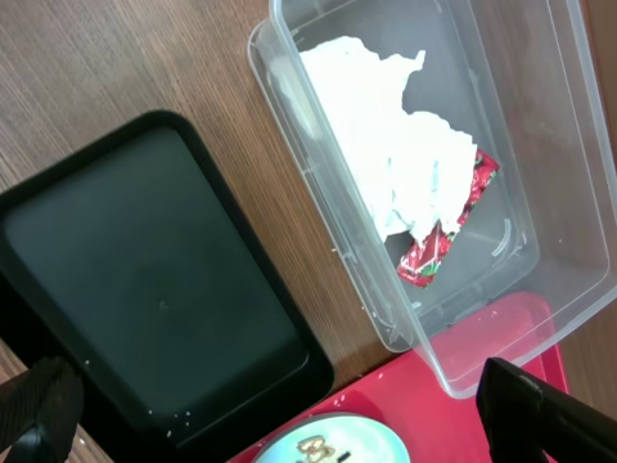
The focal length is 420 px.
how about the point at (202, 36), is it farther than 200 mm from the camera
[A] No [B] Yes
B
What depth would a depth sensor at the camera report for the point at (176, 337)?
[A] 348 mm [B] 629 mm [C] 1136 mm
A
distance from camera to the point at (157, 382)?
[A] 157 mm [B] 235 mm [C] 527 mm [D] 352 mm
D
Let me check the distance from the point at (595, 440) to the point at (202, 36).
[A] 64 mm [B] 326 mm [C] 189 mm [D] 110 mm
B
How far from the point at (176, 337) is the point at (157, 382)?
[A] 390 mm [B] 45 mm [C] 189 mm [D] 92 mm
B
how far between the point at (392, 425) and the point at (481, 41)
[A] 379 mm [B] 695 mm
A
How far from the camera would you say the point at (52, 311) is?
[A] 313 mm [B] 149 mm [C] 657 mm [D] 1382 mm
A
